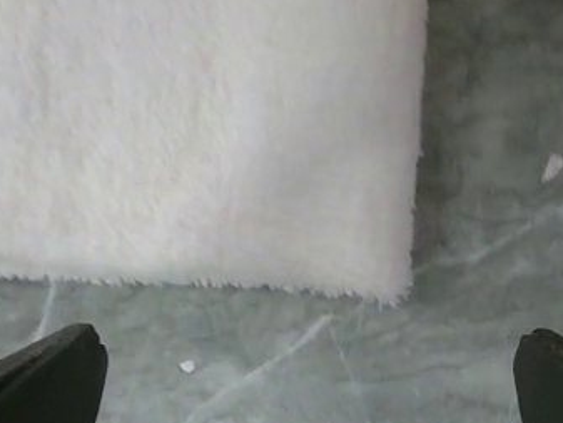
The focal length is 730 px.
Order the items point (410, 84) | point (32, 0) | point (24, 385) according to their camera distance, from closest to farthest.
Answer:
1. point (24, 385)
2. point (410, 84)
3. point (32, 0)

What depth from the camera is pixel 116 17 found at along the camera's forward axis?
19.8cm

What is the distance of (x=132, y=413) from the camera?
223mm

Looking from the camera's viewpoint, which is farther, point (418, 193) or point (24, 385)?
point (418, 193)

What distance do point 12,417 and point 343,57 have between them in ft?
0.368

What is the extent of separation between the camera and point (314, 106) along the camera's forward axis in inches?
7.19

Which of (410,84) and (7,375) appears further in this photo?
(410,84)

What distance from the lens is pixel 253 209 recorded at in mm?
188

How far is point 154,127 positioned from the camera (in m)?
0.197

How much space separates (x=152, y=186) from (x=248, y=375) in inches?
2.41

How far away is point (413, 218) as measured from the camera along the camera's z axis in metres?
0.182

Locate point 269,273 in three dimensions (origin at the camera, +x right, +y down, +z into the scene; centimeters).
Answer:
(-0.3, 1.6, 18.8)

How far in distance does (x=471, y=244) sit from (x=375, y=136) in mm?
41

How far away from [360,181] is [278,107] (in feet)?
0.093

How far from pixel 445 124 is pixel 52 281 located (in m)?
0.127

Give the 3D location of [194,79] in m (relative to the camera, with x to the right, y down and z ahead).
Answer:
(-0.022, -0.034, 0.193)

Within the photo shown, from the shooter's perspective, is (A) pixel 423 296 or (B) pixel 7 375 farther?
(A) pixel 423 296

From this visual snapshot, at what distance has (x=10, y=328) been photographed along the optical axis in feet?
0.765

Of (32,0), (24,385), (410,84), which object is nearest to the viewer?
(24,385)

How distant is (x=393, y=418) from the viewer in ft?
0.654

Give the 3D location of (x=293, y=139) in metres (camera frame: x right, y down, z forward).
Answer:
(0.003, -0.018, 0.185)

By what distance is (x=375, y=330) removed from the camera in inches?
7.87

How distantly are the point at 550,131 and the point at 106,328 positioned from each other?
5.54 inches
